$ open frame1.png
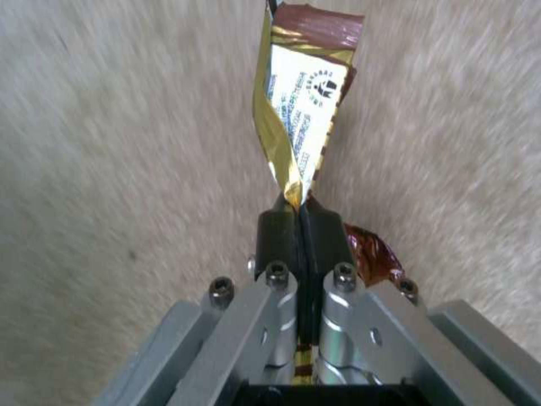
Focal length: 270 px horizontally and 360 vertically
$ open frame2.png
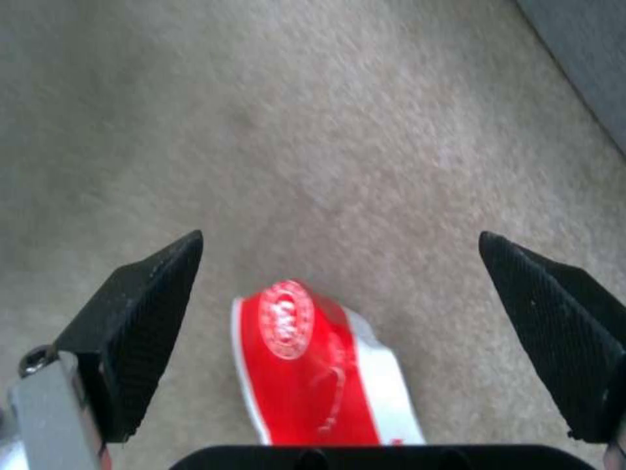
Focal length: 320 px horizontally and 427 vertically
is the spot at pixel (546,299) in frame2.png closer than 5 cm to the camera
no
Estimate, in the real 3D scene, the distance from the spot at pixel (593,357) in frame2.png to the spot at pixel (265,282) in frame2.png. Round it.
approximately 23 cm
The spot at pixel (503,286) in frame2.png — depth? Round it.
approximately 11 cm
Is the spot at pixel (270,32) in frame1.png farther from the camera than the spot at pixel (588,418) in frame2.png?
yes
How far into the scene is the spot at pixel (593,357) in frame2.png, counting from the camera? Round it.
approximately 7 cm
